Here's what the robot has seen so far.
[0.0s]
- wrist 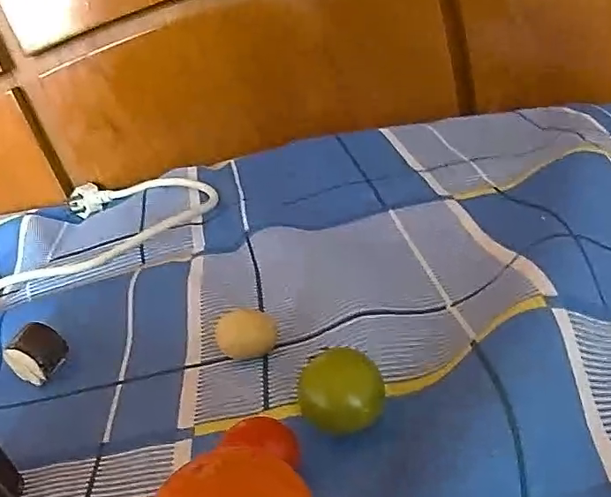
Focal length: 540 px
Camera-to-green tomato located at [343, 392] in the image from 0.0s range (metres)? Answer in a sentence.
The z-distance from the camera to the green tomato located at [343, 392] in the image from 0.0s is 0.190 metres.

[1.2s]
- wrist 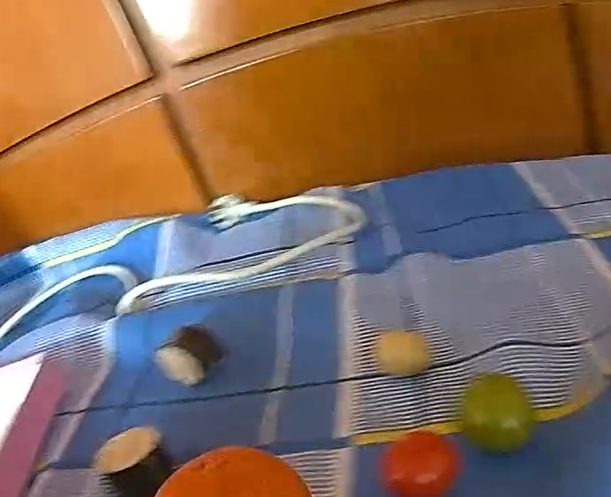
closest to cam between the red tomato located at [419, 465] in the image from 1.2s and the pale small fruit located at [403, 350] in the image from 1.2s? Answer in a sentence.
Out of the red tomato located at [419, 465] in the image from 1.2s and the pale small fruit located at [403, 350] in the image from 1.2s, closest to the camera is the red tomato.

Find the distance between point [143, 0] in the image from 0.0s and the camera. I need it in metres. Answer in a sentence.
Seen from the camera, point [143, 0] in the image from 0.0s lies at a depth of 0.428 metres.

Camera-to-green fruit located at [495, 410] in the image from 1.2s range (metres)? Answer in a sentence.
The distance from the camera to the green fruit located at [495, 410] in the image from 1.2s is 0.199 metres.

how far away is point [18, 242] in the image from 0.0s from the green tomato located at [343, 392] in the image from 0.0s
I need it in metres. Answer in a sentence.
Measured point to point, the green tomato located at [343, 392] in the image from 0.0s and point [18, 242] in the image from 0.0s are 0.372 metres apart.

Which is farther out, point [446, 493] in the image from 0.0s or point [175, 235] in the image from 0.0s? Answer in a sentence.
Of point [446, 493] in the image from 0.0s and point [175, 235] in the image from 0.0s, the one sitting further away is point [175, 235] in the image from 0.0s.

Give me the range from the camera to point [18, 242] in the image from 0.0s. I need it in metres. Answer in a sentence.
Along the camera's viewing axis, point [18, 242] in the image from 0.0s is 0.441 metres out.

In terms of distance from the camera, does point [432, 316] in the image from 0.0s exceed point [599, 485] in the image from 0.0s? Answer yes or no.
Yes

